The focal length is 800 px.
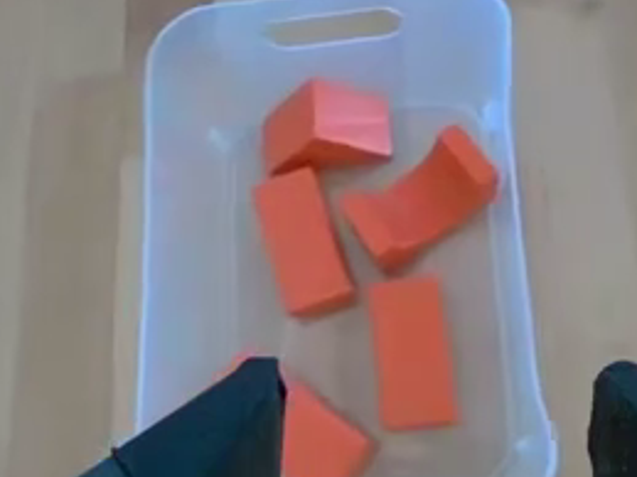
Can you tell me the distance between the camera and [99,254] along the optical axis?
1.266 ft

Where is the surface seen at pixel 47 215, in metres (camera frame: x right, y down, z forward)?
(-0.132, -0.011, 0.398)

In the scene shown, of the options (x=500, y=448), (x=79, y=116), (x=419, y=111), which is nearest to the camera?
(x=500, y=448)

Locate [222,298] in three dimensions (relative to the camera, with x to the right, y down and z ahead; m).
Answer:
(-0.043, 0.028, 0.365)

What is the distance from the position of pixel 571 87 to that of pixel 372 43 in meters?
0.100

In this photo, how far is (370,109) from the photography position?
1.203 ft

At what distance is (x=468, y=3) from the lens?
1.001 ft

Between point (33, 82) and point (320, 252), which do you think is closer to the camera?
point (320, 252)

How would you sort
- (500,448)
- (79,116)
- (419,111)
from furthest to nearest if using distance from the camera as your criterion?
(79,116) → (419,111) → (500,448)

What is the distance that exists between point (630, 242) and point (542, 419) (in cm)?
11.2

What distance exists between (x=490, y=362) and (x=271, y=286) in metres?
0.103

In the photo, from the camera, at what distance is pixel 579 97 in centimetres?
36.3

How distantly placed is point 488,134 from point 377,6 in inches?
3.29

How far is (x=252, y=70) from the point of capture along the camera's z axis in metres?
0.348

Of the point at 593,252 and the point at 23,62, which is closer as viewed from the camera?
the point at 593,252

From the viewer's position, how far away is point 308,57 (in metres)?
0.344

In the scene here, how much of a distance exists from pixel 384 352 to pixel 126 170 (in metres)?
0.162

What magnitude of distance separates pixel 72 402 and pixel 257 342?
0.291ft

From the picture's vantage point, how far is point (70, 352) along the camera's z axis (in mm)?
373

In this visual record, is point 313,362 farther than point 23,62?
No

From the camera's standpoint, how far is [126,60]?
418 millimetres

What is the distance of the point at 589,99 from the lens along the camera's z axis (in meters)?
0.362

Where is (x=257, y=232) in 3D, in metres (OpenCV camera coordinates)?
(-0.028, -0.003, 0.374)
